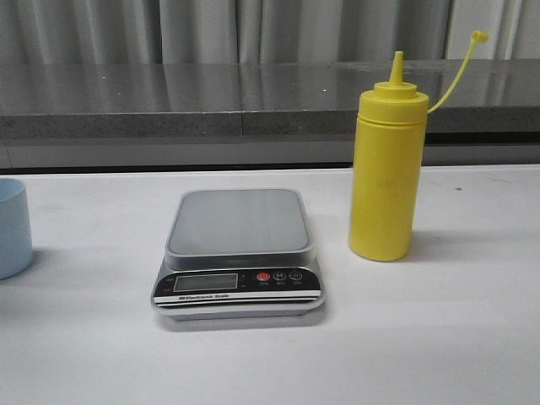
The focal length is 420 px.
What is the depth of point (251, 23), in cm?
116.4
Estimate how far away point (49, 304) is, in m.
0.366
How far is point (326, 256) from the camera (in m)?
0.433
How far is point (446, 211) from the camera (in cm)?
52.1
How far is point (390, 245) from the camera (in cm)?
41.6
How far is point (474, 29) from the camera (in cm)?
116.6
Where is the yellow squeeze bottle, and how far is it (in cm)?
(392, 118), 36.8 cm
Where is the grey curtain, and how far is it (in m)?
(33, 32), 1.263 m
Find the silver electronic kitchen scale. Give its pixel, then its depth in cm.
(240, 266), 37.8 cm
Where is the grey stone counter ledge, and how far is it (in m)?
(494, 99), 1.218 m
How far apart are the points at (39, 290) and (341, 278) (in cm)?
28.3
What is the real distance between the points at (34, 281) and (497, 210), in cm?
52.8
